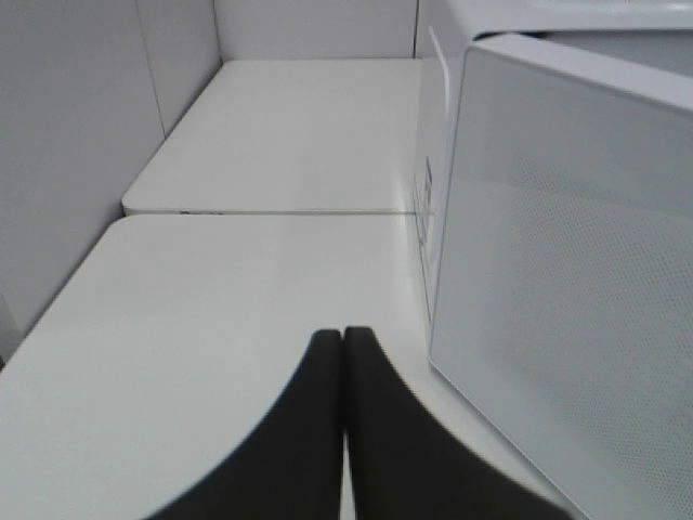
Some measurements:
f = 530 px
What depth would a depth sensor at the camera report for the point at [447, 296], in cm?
35.7
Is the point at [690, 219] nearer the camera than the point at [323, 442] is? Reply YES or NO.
NO
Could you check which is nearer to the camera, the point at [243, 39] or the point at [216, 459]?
point at [216, 459]
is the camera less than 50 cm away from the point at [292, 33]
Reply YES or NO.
NO
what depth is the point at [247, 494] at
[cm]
6.3
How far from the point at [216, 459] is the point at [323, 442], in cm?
31.9
